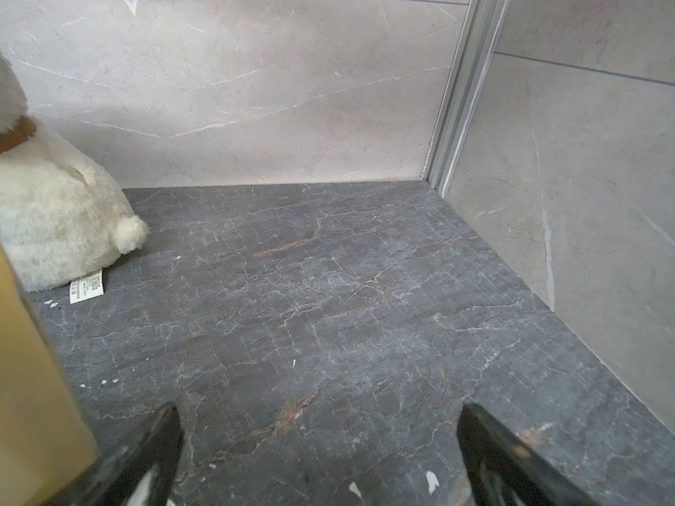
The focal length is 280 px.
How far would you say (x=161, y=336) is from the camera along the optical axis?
0.225m

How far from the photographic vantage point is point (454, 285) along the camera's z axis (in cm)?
30.4

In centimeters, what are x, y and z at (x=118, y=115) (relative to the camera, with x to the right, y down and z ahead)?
(-29.5, -17.3, 36.7)

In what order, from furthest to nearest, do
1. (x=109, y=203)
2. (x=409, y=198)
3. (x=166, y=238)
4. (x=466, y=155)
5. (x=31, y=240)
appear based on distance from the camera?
1. (x=466, y=155)
2. (x=409, y=198)
3. (x=166, y=238)
4. (x=109, y=203)
5. (x=31, y=240)

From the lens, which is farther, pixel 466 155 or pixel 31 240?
pixel 466 155

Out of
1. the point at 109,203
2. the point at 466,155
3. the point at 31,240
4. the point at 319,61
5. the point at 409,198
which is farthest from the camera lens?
the point at 466,155

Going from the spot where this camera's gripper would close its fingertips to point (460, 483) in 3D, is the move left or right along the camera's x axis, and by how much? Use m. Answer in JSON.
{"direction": "right", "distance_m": 0.077}

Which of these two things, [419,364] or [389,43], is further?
[389,43]

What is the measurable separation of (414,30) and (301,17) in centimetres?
15.6

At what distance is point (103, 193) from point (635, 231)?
489mm

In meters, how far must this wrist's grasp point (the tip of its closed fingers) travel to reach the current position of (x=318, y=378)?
0.124

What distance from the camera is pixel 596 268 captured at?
1.021 ft

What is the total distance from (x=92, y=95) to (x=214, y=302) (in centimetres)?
32.0

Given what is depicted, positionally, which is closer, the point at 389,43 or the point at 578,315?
the point at 578,315

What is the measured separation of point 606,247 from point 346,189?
310 millimetres

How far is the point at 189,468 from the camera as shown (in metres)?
0.163

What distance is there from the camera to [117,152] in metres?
0.390

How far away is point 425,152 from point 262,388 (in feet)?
1.418

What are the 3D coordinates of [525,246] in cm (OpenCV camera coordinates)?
(24.9, -0.9, 38.9)

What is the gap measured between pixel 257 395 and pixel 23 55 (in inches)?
17.91

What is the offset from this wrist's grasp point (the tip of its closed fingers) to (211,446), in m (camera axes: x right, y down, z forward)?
(-0.075, 0.062, 0.078)

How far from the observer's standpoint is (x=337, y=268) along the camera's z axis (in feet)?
1.005

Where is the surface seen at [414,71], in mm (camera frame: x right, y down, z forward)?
(112, -249, 421)

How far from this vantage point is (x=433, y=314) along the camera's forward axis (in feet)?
0.887

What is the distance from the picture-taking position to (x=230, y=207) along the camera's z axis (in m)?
0.377

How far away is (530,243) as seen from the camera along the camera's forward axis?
38.0 centimetres

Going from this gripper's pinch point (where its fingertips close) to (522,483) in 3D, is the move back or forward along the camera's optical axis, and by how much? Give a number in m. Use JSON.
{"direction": "back", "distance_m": 0.023}
